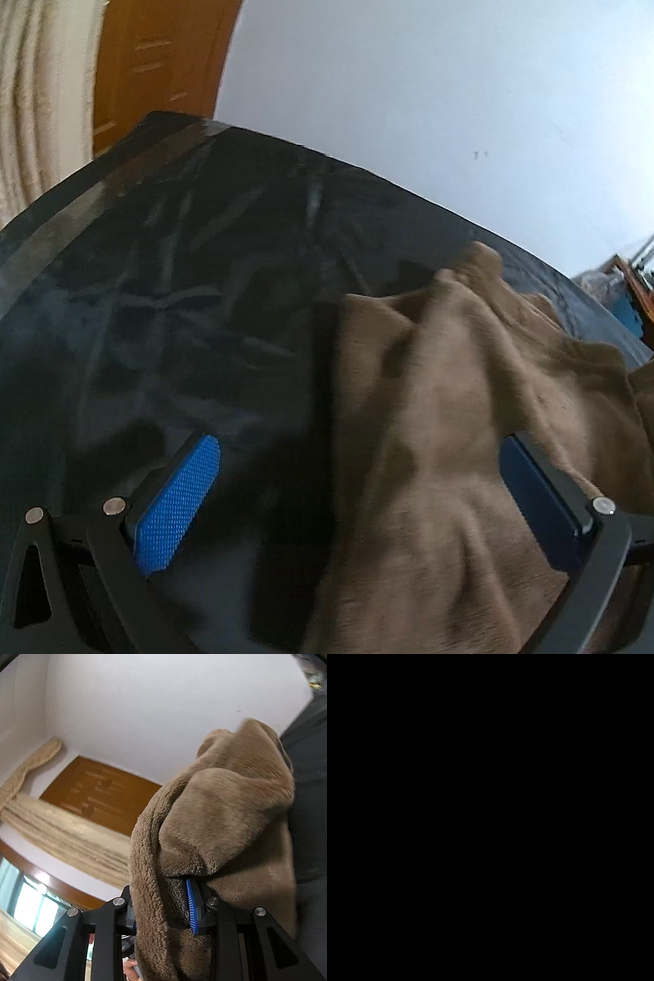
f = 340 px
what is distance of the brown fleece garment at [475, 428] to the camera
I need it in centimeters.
15.9
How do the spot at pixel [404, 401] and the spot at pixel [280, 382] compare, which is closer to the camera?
spot at pixel [404, 401]
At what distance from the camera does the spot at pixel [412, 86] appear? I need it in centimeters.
106.0
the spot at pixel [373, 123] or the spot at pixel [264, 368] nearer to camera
spot at pixel [264, 368]
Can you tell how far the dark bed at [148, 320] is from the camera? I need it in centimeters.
18.1
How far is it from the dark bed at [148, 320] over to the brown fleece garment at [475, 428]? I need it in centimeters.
19.3
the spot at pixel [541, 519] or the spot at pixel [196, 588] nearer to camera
spot at pixel [541, 519]
